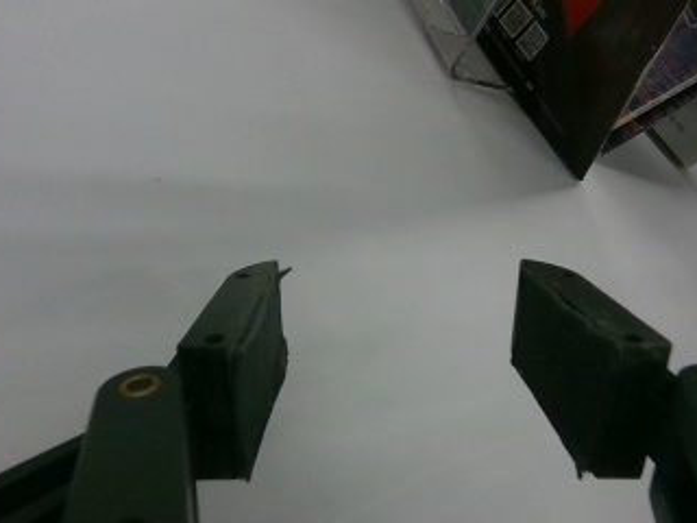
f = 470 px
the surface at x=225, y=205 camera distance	15.5cm
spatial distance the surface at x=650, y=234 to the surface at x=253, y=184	22.9cm
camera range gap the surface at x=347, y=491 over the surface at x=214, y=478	5.1cm
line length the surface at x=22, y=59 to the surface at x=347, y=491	16.5cm
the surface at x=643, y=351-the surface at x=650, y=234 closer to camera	The surface at x=643, y=351
